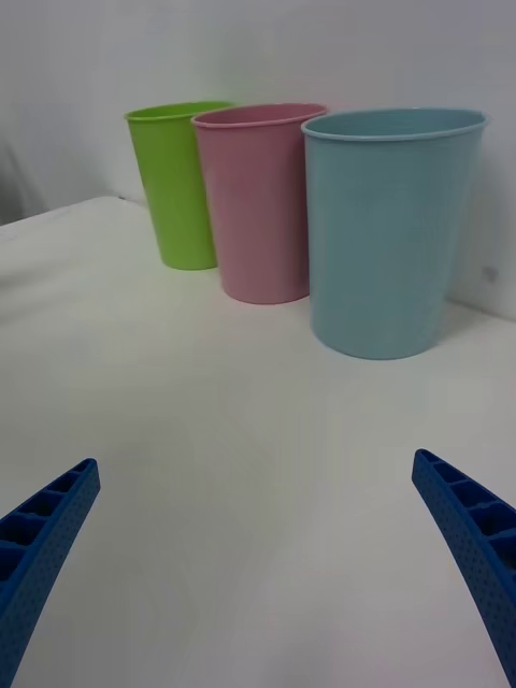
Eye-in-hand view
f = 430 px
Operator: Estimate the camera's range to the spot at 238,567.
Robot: Maybe 0.287 meters.
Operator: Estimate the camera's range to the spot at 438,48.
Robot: Maybe 0.425 meters.
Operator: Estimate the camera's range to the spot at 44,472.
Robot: Maybe 0.369 meters.
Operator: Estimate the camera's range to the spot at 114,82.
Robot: Maybe 0.838 meters.
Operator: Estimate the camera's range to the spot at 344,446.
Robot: Maybe 0.365 meters.
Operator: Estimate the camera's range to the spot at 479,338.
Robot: Maybe 0.475 meters.
